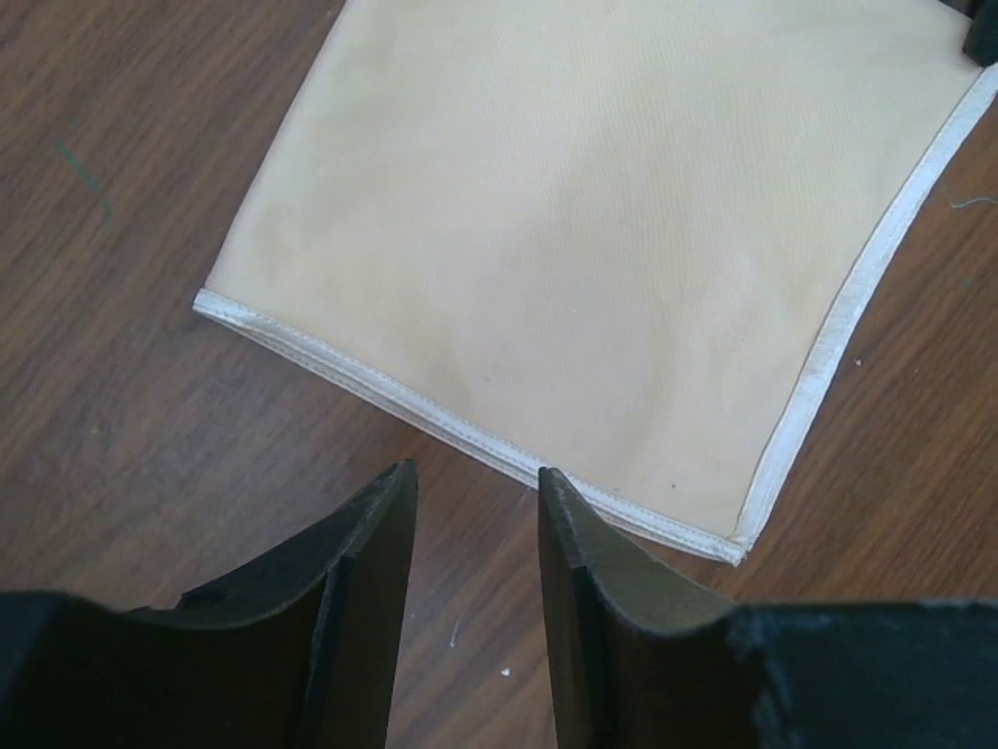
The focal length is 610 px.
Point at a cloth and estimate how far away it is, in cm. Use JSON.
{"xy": [587, 234], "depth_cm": 24.3}
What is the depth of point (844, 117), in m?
0.259
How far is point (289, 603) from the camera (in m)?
0.069
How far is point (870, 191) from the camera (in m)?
0.263
